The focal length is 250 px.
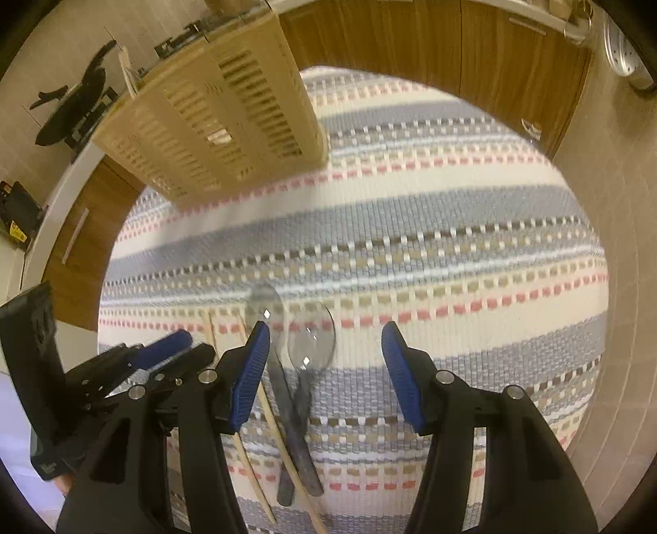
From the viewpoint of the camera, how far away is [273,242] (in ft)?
0.676

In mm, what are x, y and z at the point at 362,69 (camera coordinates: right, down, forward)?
(165, -953, 935)

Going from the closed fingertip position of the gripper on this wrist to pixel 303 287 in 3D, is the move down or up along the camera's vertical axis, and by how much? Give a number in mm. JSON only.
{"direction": "up", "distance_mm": 22}

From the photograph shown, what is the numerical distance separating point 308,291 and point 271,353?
5.3 cm

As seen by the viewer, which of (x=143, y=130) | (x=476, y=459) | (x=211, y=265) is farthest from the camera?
(x=211, y=265)

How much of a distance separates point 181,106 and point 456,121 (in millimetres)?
250

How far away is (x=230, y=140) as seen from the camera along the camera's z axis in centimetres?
17.3

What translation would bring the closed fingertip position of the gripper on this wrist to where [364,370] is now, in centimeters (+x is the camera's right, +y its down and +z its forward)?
(2.3, 3.1, 2.7)

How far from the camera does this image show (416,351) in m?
0.093

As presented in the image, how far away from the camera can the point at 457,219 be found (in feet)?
0.567

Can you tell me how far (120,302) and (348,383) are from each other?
29.5 centimetres

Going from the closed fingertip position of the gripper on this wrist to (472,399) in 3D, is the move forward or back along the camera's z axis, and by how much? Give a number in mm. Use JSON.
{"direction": "back", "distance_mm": 66}

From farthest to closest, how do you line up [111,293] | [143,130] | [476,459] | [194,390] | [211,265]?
[111,293]
[211,265]
[143,130]
[476,459]
[194,390]

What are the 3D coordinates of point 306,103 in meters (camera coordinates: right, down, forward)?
(-0.017, -0.132, 0.173)

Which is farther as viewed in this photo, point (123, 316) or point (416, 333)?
point (123, 316)

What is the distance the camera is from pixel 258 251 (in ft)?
0.679

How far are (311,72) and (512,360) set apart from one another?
421mm

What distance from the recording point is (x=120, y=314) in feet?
0.774

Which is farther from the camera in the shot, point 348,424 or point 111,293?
point 111,293

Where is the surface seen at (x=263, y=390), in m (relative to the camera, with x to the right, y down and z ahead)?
(-0.047, 0.089, 0.164)

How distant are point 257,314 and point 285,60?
187mm

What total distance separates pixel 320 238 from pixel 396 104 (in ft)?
0.583

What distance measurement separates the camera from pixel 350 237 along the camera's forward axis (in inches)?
7.48

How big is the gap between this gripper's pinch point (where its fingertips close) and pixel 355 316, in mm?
44

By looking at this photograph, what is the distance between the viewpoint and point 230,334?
188mm

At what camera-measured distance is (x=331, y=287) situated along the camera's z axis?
0.181 m

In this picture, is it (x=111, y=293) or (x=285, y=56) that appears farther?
(x=111, y=293)
